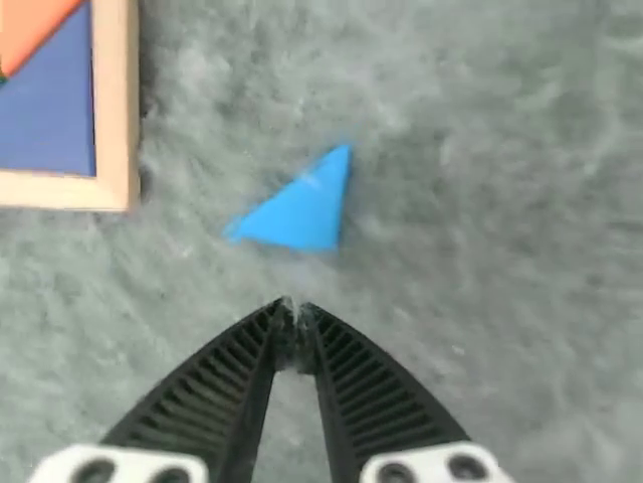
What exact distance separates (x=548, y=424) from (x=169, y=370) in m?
0.135

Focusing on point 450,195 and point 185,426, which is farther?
point 450,195

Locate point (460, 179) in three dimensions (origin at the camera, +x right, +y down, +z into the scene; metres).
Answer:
(0.041, -0.020, 0.145)

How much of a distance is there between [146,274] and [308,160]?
0.066 m

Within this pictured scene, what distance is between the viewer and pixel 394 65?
0.456 feet

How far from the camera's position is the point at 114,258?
0.488 ft

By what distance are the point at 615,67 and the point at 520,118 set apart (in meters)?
0.032

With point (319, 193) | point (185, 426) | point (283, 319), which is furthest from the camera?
point (319, 193)

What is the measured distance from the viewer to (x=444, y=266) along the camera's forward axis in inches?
5.92

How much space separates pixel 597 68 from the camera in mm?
139

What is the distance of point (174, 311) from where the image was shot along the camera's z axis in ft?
0.502

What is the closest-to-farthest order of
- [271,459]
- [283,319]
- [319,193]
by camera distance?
1. [283,319]
2. [319,193]
3. [271,459]

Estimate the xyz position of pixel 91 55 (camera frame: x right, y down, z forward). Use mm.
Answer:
(-68, -52, 128)

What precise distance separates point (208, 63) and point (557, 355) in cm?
14.9

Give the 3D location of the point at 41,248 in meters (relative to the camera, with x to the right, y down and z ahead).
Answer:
(-0.094, 0.002, 0.148)

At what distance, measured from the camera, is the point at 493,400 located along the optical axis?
0.161 metres

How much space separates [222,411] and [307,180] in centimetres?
7.7

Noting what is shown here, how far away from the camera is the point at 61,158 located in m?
0.133

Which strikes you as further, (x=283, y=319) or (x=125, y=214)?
(x=125, y=214)

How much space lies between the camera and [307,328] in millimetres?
121

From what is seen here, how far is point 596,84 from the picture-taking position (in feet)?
0.458

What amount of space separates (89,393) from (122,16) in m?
0.123
